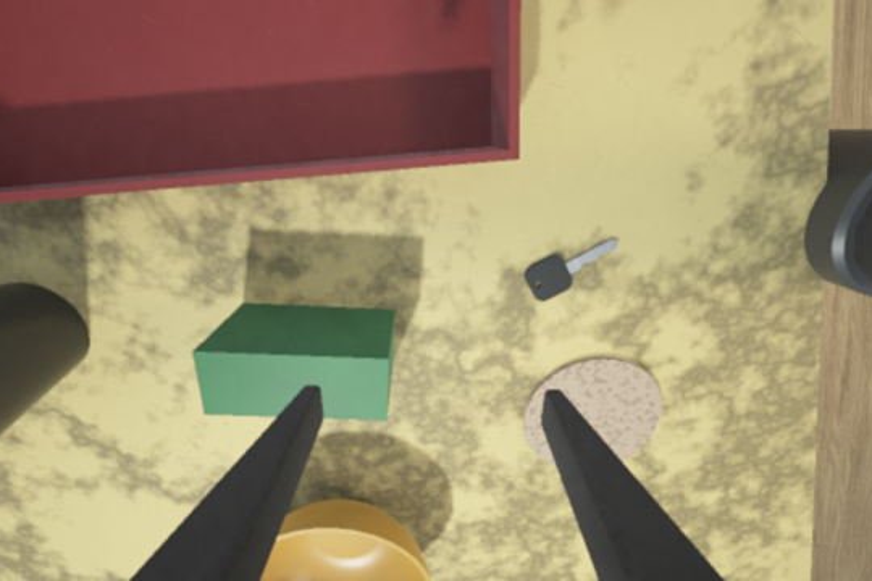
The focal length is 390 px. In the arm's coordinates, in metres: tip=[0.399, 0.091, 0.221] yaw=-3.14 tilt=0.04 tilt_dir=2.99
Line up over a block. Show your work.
Block: at (294, 357)
Where the gripper would land: (424, 257)
Offset right in the image ≈ -0.062 m
Offset up in the image ≈ -0.032 m
Image right, in the arm's axes = (cos(yaw), sin(yaw)) = (cos(-3.14), sin(-3.14)) = (-1.000, -0.002)
Image up, in the arm's axes = (-sin(yaw), cos(yaw)) = (0.002, -1.000)
Move = offset right × image right + offset up × image up = -0.062 × (-1.000, -0.002) + (-0.032) × (0.002, -1.000) = (0.062, 0.032) m
New position = tip + move = (0.399, 0.091) + (0.062, 0.032) = (0.461, 0.123) m
Length of the move = √(0.062² + 0.032²) = 0.070 m
Lined up already (within 0.02 m)? 0.070 ≥ 0.02, so no
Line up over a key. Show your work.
Key: at (561, 271)
Where the gripper would land: (424, 257)
Offset right in the image ≈ 0.081 m
Offset up in the image ≈ -0.008 m
Image right, in the arm's axes = (cos(yaw), sin(yaw)) = (cos(-3.14), sin(-3.14)) = (-1.000, -0.002)
Image up, in the arm's axes = (-sin(yaw), cos(yaw)) = (0.002, -1.000)
Move = offset right × image right + offset up × image up = 0.081 × (-1.000, -0.002) + (-0.008) × (0.002, -1.000) = (-0.081, 0.008) m
New position = tip + move = (0.399, 0.091) + (-0.081, 0.008) = (0.318, 0.099) m
Length of the move = √((-0.081)² + 0.008²) = 0.081 m
Lined up already (within 0.02 m)? 0.081 ≥ 0.02, so no
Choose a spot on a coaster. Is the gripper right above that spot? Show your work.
Coaster: at (603, 399)
Where the gripper would land: (424, 257)
Offset right in the image ≈ 0.121 m
Offset up in the image ≈ -0.098 m
Image right, in the arm's axes = (cos(yaw), sin(yaw)) = (cos(-3.14), sin(-3.14)) = (-1.000, -0.002)
Image up, in the arm's axes = (-sin(yaw), cos(yaw)) = (0.002, -1.000)
Move = offset right × image right + offset up × image up = 0.121 × (-1.000, -0.002) + (-0.098) × (0.002, -1.000) = (-0.121, 0.098) m
New position = tip + move = (0.399, 0.091) + (-0.121, 0.098) = (0.278, 0.189) m
Length of the move = √((-0.121)² + 0.098²) = 0.156 m
Lined up (within 0.02 m)? 0.156 ≥ 0.02, so no
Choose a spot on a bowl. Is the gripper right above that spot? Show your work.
Bowl: at (344, 549)
Where the gripper would land: (424, 257)
Offset right in the image ≈ -0.061 m
Offset up in the image ≈ -0.241 m
Image right, in the arm's axes = (cos(yaw), sin(yaw)) = (cos(-3.14), sin(-3.14)) = (-1.000, -0.002)
Image up, in the arm's axes = (-sin(yaw), cos(yaw)) = (0.002, -1.000)
Move = offset right × image right + offset up × image up = -0.061 × (-1.000, -0.002) + (-0.241) × (0.002, -1.000) = (0.061, 0.241) m
New position = tip + move = (0.399, 0.091) + (0.061, 0.241) = (0.460, 0.332) m
Length of the move = √(0.061² + 0.241²) = 0.249 m
Lined up (within 0.02 m)? 0.249 ≥ 0.02, so no
